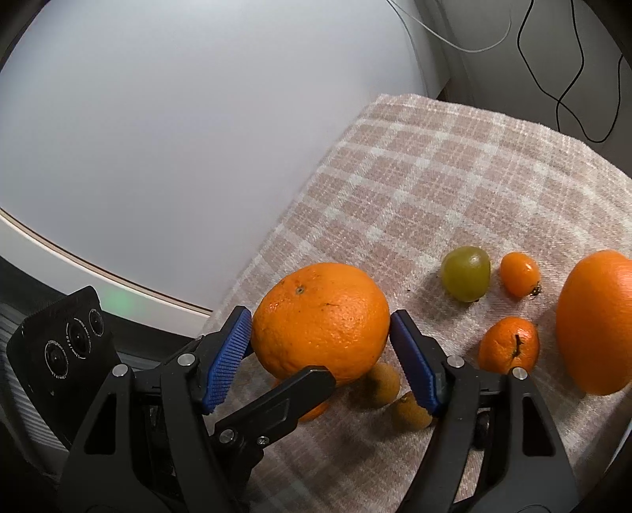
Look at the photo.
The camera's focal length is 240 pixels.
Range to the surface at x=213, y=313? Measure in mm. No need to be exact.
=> 261 mm
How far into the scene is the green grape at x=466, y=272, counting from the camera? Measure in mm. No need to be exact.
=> 115 mm
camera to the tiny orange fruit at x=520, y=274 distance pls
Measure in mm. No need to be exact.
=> 103 mm
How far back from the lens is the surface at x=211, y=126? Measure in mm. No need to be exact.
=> 190 mm
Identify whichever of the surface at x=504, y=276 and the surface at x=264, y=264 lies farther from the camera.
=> the surface at x=264, y=264
